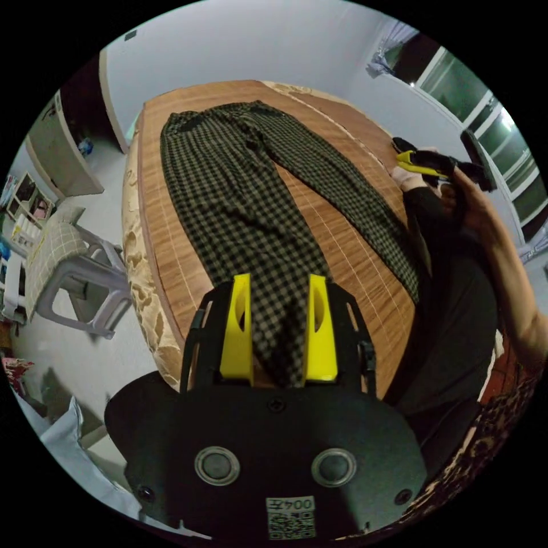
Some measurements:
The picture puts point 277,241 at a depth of 263 millimetres.
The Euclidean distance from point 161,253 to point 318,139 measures 555 millimetres.
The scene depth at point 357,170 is 395 millimetres.
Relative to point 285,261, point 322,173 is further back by 91 millimetres.
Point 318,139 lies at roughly 396 millimetres from the camera.
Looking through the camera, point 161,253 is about 223 millimetres away.
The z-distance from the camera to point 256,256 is 248 millimetres.
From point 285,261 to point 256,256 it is 47 millimetres.
